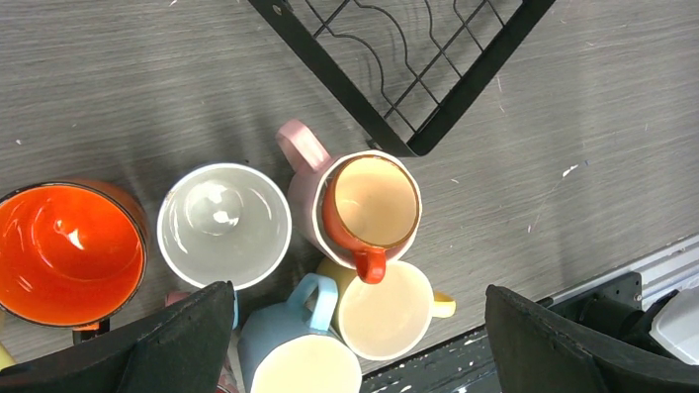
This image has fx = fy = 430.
Relative to where the hand is now, is the light blue mug at (300, 366) left or right?
A) left B) right
A)
Straight-line distance, gripper fingertips to the orange mug at (373, 195)?
A) 0.206 m B) 0.145 m C) 0.102 m
B)
side-to-side offset of the yellow mug at (385, 312) from fingertips
Give it in metres.
0.018 m right
How far is it, along the gripper's heading, from the fingertips to the pink mug at (314, 165)?
A) 0.272 m B) 0.140 m
B)
Which side of the fingers is the pink mug at (314, 165) on, and how far over?
A) 0.031 m right B) 0.031 m left
B)
Tell me the along-axis distance from the gripper's tips to the light blue mug at (300, 366).
A) 0.087 m B) 0.042 m C) 0.010 m D) 0.020 m
B)
